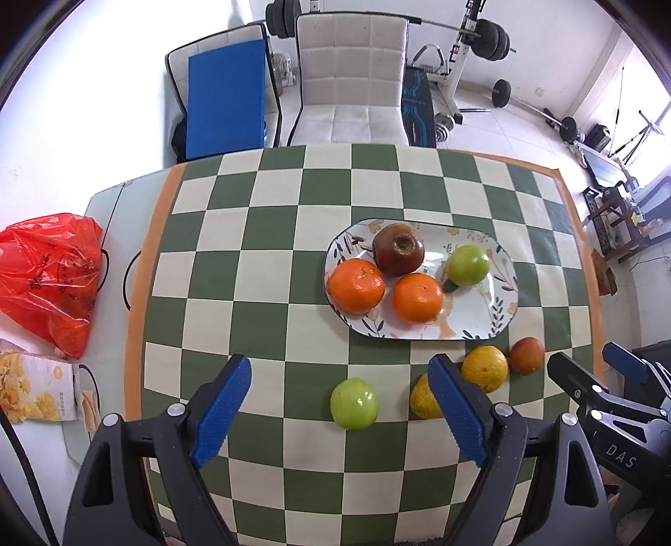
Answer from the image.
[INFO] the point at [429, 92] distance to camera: 1210 millimeters.
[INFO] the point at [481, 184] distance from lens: 381 millimeters.
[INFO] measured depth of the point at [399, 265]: 287 millimeters.
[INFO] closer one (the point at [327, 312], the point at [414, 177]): The point at [327, 312].
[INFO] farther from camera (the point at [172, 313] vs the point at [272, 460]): The point at [172, 313].
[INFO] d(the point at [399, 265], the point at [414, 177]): 189 millimeters.
